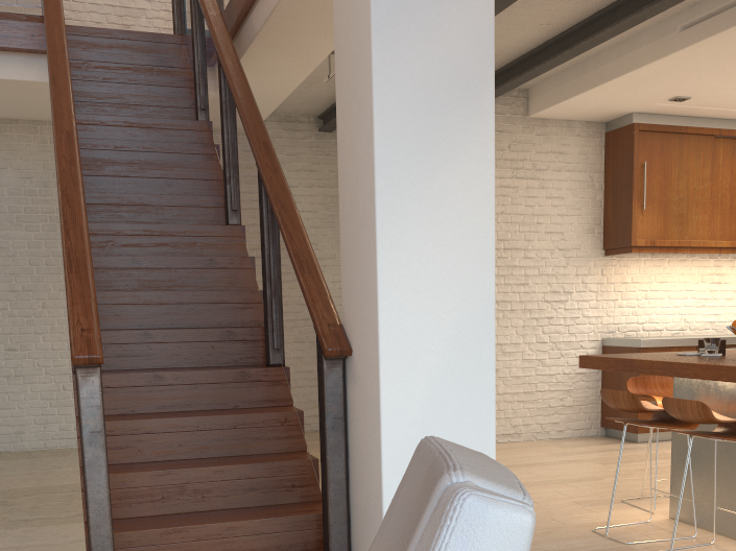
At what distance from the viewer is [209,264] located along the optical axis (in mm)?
5112

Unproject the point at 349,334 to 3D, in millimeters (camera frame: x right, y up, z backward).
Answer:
(-72, -224, -3515)

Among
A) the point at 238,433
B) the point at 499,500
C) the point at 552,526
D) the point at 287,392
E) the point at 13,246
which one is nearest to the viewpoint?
the point at 499,500

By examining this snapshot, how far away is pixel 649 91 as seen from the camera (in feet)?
23.9

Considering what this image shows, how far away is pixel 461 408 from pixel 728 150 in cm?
607

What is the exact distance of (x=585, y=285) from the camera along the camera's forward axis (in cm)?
831

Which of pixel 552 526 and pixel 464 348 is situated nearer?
pixel 464 348

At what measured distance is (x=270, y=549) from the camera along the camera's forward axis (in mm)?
3623

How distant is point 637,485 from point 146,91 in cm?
432

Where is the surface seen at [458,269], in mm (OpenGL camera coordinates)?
(322, 18, -3279)

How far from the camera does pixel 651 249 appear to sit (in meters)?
8.03

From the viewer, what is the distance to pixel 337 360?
3.55 m

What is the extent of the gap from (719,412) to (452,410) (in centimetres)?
199

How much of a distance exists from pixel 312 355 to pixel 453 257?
0.86 metres

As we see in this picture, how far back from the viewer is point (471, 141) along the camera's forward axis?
3312 millimetres

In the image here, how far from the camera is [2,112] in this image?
26.7 ft

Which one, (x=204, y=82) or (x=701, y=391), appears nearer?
(x=701, y=391)

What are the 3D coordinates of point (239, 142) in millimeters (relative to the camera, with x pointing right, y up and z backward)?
(-690, 698, -5245)

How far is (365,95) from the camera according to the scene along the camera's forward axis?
3.28 meters

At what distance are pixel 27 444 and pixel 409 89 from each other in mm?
6331

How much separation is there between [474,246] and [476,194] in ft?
0.59

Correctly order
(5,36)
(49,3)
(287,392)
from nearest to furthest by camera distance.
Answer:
(287,392)
(49,3)
(5,36)
